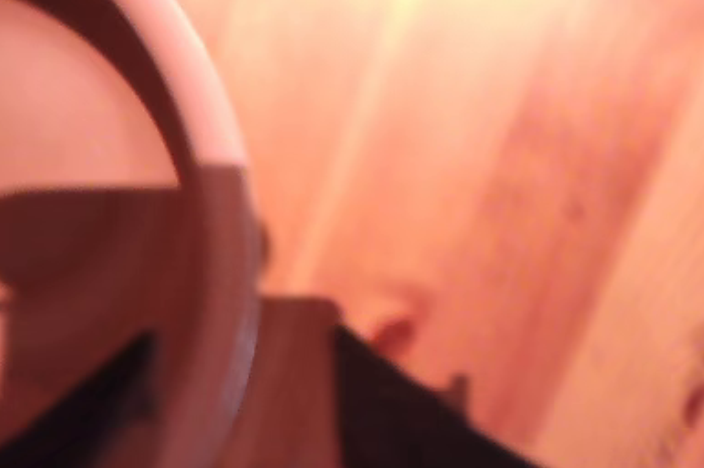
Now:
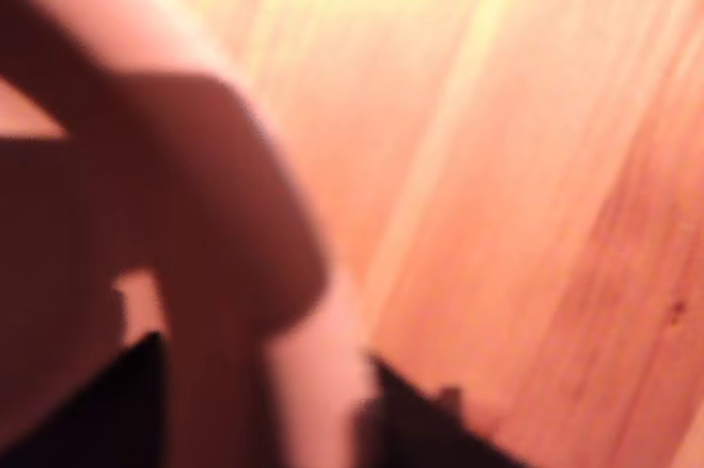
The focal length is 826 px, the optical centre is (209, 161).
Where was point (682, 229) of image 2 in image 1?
[577, 147]
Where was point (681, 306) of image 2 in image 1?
[579, 209]
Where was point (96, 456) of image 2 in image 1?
on the gripper
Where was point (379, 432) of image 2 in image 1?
on the gripper
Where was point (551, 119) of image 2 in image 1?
[465, 59]
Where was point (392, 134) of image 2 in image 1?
[342, 71]
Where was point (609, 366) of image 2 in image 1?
[522, 257]
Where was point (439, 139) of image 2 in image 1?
[378, 75]
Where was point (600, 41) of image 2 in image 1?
out of view
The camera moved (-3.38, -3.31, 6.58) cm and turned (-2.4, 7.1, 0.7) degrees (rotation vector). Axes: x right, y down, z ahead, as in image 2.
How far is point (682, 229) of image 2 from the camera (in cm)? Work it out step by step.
In image 1: (577, 147)
Lens distortion: small
Without the rotation = (577, 147) rotated by (2.4, -7.1, -0.7) degrees = (460, 110)
Parallax in x = 460 - 682 = -222 px
Pixels from centre = 460 - 209 = 251 px
Depth = (focal length * move right - pixels from centre * move ahead) / parallax = (826 * (-3.38) - 251 * 6.58) / (-222) = (-2791.88 - 1651.58) / (-222) = -4443.46 / (-222) = 20.0 cm
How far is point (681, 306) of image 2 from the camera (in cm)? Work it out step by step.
In image 1: (579, 209)
Lens distortion: small
Without the rotation = (579, 209) rotated by (2.4, -7.1, -0.7) degrees = (462, 169)
Parallax in x = 462 - 681 = -219 px
Pixels from centre = 462 - 209 = 253 px
Depth = (focal length * move right - pixels from centre * move ahead) / parallax = (826 * (-3.38) - 253 * 6.58) / (-219) = (-2791.88 - 1664.74) / (-219) = -4456.62 / (-219) = 20.3 cm
